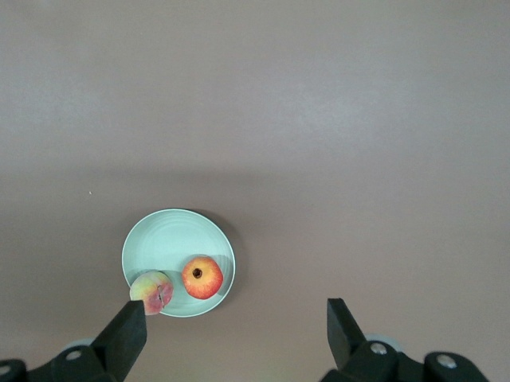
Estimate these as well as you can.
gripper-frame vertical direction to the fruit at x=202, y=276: down
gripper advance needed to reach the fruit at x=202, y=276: 38 cm
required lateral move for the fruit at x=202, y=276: left
